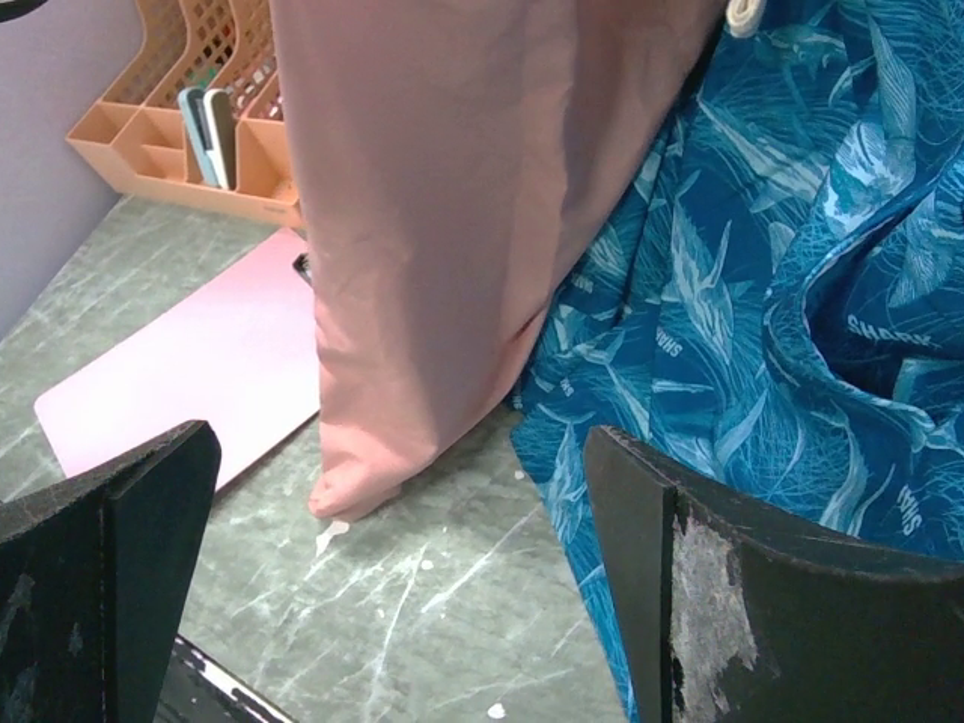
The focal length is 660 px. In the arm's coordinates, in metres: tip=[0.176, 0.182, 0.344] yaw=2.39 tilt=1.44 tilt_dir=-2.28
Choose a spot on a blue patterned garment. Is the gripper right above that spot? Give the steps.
Blue patterned garment: pixel (802, 317)
Spot straight below the gripper: (563, 653)
Gap right in the image ≈ 0.120 m
Gap up in the image ≈ 0.072 m
Image right, in the arm's axes = (cos(yaw), sin(yaw)) = (cos(2.39), sin(2.39)) = (-0.731, 0.683)
Image up, in the arm's axes = (-sin(yaw), cos(yaw)) = (-0.683, -0.731)
Move = gap right × image right + gap up × image up = 0.120 × (-0.731, 0.683) + 0.072 × (-0.683, -0.731) = (-0.137, 0.029) m
Target = tip + move = (0.176, 0.182) + (-0.137, 0.029) = (0.039, 0.211) m
Length of the move = √((-0.137)² + 0.029²) = 0.140 m
Lined up (within 0.02 m)? 0.140 ≥ 0.02, so no
